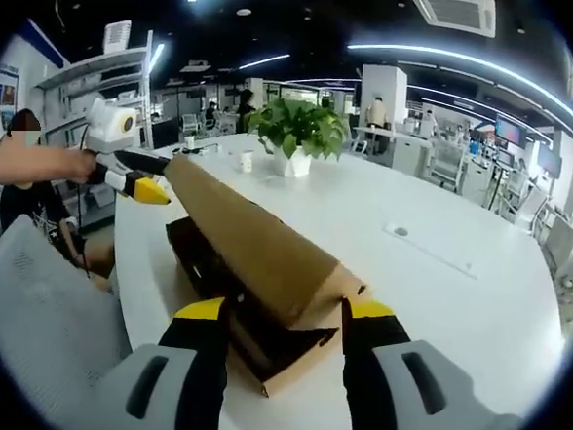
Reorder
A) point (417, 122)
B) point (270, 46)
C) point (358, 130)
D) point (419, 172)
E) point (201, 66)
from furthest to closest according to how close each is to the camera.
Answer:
point (201, 66), point (417, 122), point (270, 46), point (358, 130), point (419, 172)

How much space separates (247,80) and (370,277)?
703.0cm

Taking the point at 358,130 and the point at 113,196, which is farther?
the point at 358,130

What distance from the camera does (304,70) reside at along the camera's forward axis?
5140mm

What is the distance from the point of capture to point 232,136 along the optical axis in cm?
163.8

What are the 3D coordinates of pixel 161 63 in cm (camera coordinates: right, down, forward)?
(-342.4, -414.2, 369.1)

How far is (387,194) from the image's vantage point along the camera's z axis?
678 mm

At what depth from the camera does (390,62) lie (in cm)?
371.0

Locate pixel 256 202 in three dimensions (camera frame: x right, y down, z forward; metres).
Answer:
(-0.085, -0.036, 0.586)

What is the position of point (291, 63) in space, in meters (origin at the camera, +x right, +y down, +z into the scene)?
(0.191, -4.642, 5.079)

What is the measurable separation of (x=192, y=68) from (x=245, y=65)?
162.7 cm

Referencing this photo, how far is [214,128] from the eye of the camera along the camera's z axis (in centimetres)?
514.7

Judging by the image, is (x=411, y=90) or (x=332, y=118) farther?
(x=411, y=90)

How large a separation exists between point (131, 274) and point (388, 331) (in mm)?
425

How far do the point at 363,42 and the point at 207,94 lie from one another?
194.62 inches

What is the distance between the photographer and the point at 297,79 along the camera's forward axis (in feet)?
17.463

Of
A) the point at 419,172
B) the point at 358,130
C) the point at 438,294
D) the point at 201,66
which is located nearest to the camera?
the point at 438,294

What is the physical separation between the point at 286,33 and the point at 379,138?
297.6cm

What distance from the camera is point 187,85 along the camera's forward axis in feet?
16.528

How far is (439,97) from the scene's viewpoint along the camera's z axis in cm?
415.4

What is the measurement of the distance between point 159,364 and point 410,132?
5.736 meters

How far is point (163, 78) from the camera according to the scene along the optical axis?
4.485 meters

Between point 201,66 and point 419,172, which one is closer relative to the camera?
point 419,172
